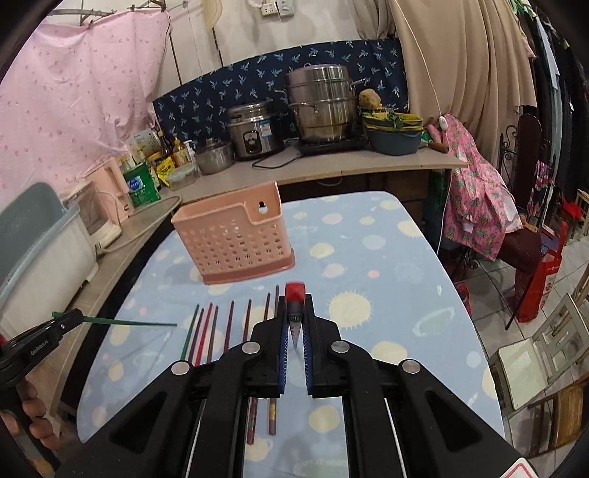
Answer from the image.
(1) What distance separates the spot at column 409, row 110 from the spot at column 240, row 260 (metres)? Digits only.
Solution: 1.102
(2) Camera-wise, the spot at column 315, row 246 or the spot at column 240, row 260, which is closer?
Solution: spot at column 240, row 260
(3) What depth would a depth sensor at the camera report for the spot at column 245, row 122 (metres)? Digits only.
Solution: 0.859
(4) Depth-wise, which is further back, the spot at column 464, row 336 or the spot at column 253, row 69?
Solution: spot at column 253, row 69
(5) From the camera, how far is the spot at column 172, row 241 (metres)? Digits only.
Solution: 0.597
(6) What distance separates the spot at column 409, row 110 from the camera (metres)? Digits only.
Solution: 0.900
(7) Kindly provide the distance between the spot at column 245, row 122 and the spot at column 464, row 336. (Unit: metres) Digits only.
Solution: 1.010
